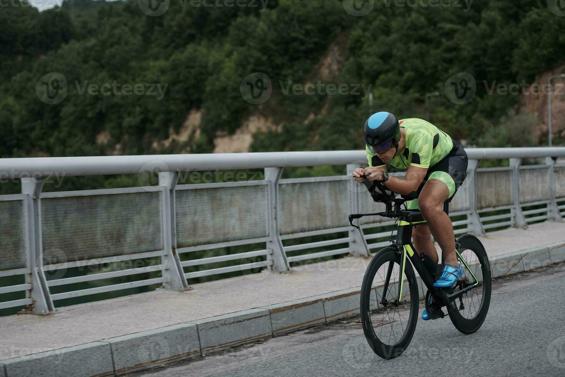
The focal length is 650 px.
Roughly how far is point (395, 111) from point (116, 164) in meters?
57.4

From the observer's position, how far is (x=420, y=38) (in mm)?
69688

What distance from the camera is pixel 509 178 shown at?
10930mm

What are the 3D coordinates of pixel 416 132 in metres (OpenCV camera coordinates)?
(0.92, -0.39, 4.45)

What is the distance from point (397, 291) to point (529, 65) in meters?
55.3

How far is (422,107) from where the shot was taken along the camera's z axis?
6356 centimetres

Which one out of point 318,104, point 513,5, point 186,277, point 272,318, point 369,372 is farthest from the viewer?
point 318,104

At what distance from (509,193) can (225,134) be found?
69.5 meters

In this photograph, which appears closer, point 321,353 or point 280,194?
point 321,353

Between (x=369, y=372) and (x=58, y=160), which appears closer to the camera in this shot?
(x=369, y=372)

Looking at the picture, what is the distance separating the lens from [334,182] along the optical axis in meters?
8.16

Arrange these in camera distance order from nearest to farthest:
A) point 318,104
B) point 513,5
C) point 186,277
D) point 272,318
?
point 272,318
point 186,277
point 513,5
point 318,104

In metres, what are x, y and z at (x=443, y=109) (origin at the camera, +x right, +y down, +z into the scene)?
(14.74, -7.25, 59.41)

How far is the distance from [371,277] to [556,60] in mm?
55343

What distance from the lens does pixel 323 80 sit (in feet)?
248

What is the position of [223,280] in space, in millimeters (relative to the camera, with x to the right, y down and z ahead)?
(-655, 1012, 7172)

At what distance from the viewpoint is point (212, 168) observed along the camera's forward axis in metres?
6.60

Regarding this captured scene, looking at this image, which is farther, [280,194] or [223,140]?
[223,140]

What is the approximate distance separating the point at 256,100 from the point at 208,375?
76.5m

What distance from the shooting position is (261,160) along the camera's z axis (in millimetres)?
6938

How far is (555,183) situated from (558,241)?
10.5ft

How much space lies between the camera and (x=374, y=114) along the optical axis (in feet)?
14.0

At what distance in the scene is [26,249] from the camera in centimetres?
541
